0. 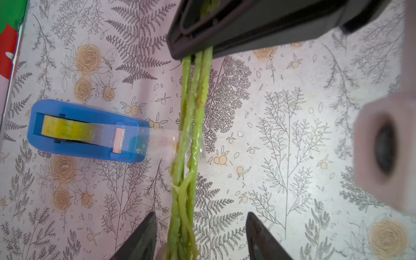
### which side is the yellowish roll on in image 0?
Left

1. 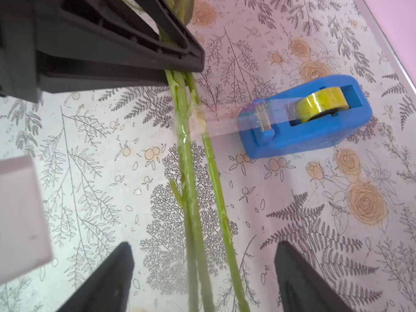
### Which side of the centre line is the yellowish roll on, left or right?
Right

